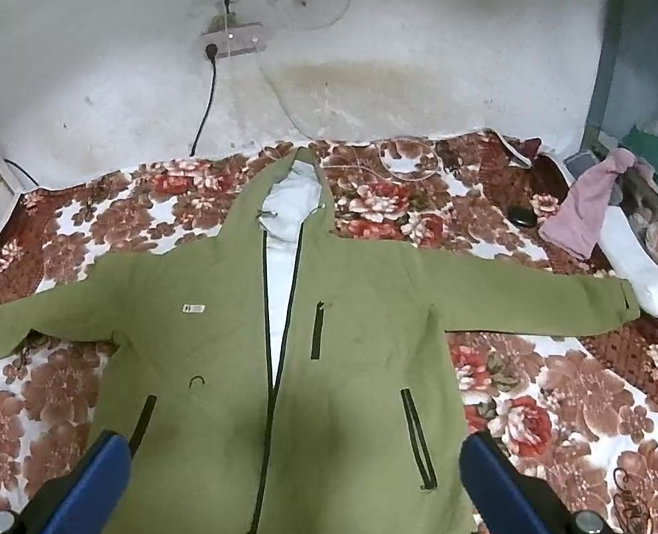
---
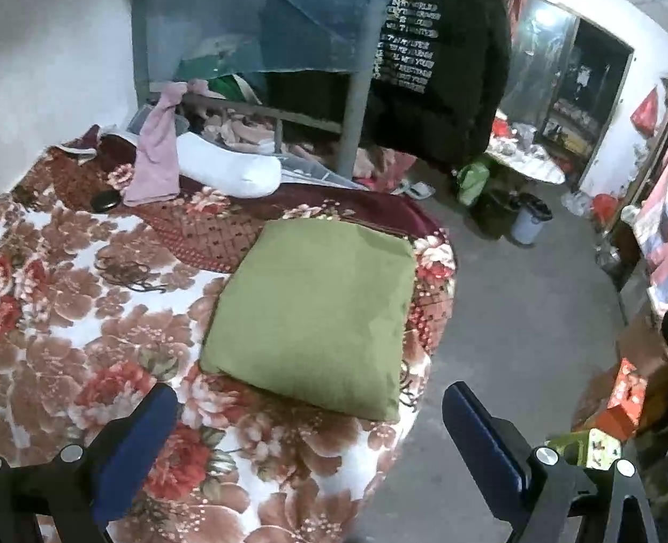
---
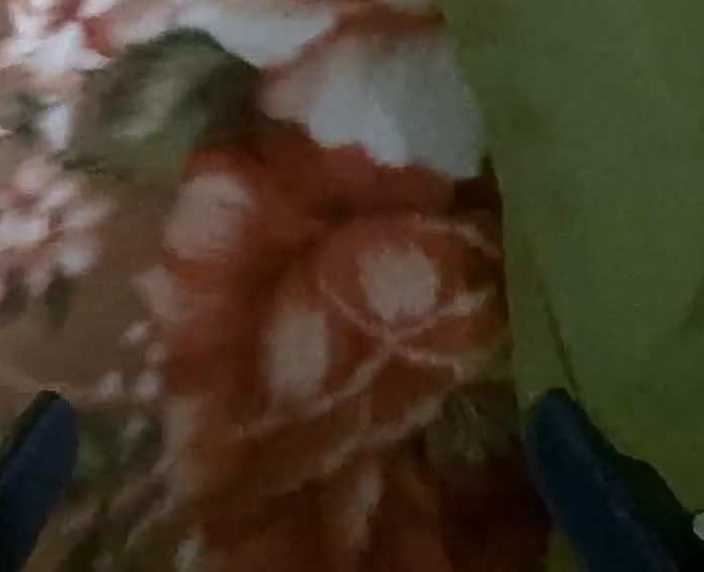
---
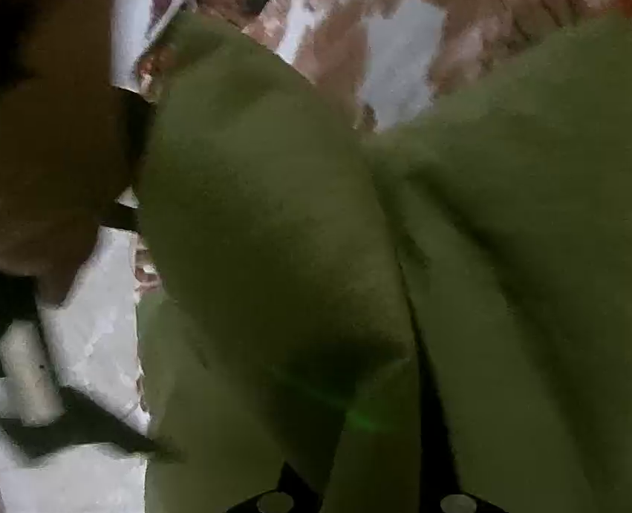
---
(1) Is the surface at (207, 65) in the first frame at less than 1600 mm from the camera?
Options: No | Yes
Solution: Yes
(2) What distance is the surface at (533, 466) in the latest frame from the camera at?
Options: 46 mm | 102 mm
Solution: 102 mm
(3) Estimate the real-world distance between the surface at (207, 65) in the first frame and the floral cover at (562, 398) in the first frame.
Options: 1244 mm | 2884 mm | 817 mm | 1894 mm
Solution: 1244 mm
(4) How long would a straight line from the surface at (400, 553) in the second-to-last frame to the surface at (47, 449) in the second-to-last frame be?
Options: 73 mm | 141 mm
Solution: 73 mm
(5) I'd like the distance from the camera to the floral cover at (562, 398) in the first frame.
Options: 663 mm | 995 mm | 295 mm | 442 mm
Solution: 663 mm
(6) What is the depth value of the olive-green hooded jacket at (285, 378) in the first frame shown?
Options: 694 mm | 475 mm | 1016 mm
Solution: 694 mm
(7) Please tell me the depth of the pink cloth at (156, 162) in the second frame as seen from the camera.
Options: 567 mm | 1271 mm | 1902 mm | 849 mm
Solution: 849 mm
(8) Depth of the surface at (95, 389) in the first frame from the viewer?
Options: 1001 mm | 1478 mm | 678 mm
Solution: 678 mm
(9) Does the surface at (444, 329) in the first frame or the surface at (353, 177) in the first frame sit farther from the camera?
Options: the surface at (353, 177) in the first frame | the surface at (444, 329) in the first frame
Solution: the surface at (353, 177) in the first frame
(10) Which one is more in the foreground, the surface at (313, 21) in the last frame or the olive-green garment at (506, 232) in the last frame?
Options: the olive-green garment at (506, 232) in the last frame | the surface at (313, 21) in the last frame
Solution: the olive-green garment at (506, 232) in the last frame
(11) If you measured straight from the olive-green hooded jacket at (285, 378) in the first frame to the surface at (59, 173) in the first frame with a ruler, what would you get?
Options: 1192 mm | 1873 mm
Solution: 1192 mm
